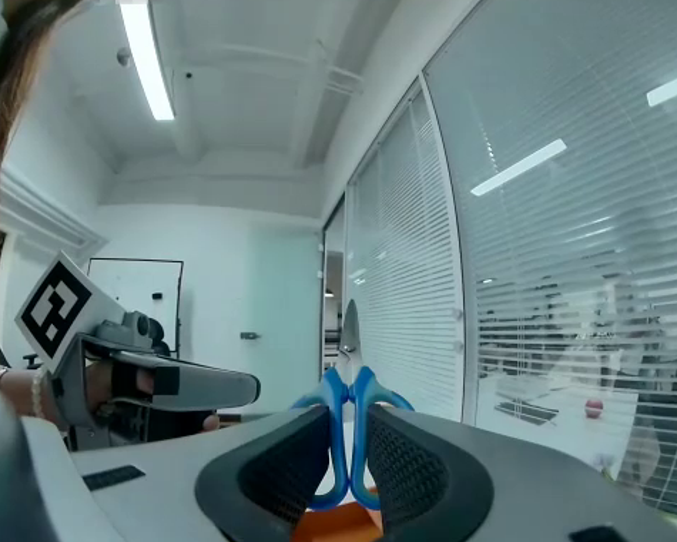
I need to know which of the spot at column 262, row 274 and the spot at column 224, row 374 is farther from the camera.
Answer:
the spot at column 262, row 274
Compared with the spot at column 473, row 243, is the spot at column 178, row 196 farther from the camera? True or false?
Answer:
true
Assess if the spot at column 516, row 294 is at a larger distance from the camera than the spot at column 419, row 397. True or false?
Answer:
false
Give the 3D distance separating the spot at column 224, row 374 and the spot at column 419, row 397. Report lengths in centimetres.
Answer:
Approximately 78.6 centimetres.
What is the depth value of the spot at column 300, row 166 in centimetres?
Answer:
Its depth is about 289.9 centimetres.
